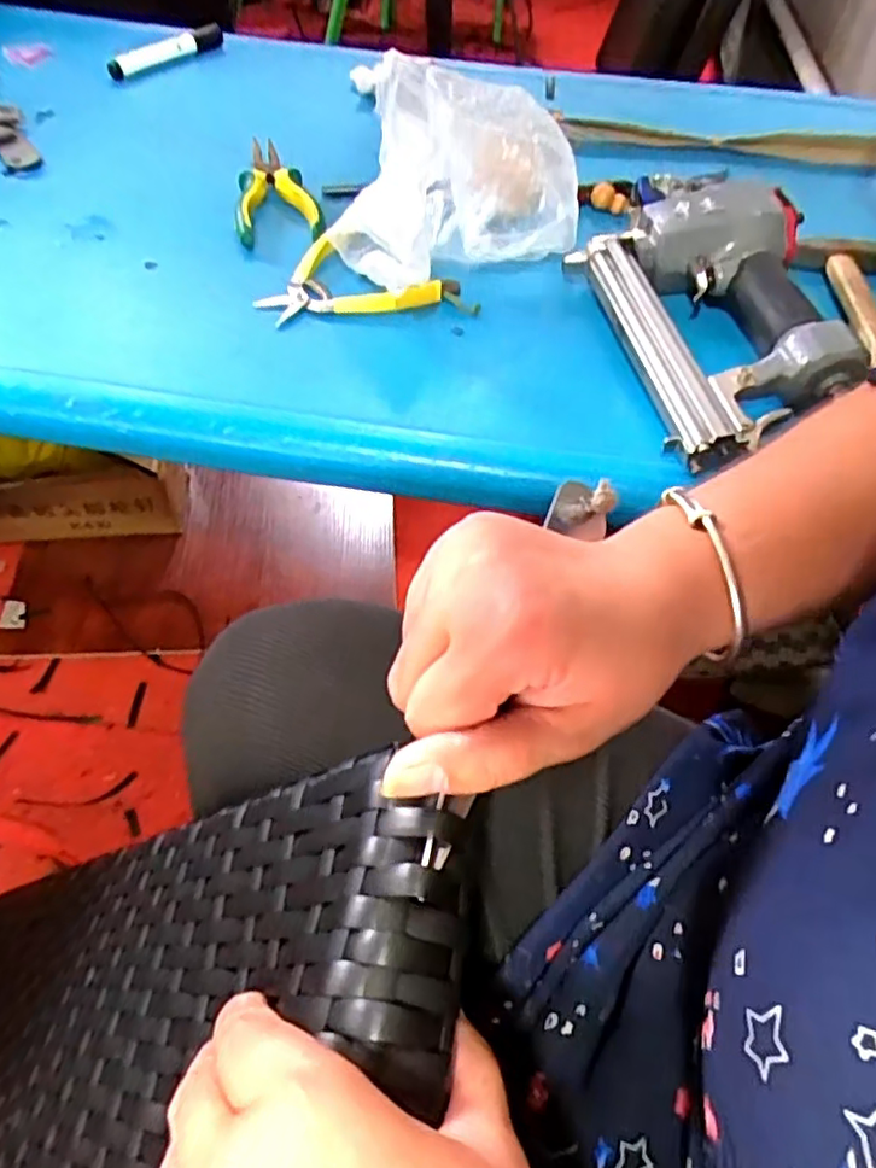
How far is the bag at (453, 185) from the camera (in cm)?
54.5
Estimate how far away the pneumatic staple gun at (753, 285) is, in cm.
51.7
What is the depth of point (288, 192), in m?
0.605
